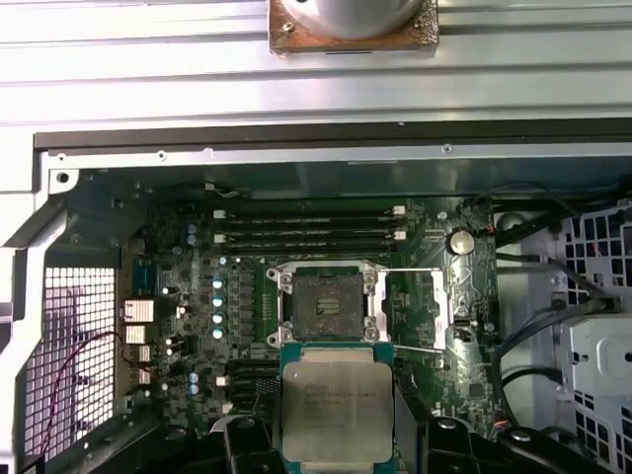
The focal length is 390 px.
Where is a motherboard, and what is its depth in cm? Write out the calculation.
Position in the image: (258, 276)
Edges: (166, 314), (497, 317)
Span in the image = sqrt((497 - 166)**2 + (317 - 314)**2) = 331 px
Physical span ~ 27.8 cm
Depth = focal length * physical span / span in the image = 390 * 27.8 / 331 = 32.8 cm
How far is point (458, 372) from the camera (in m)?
0.324
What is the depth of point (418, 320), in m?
0.328
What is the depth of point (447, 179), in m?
0.268
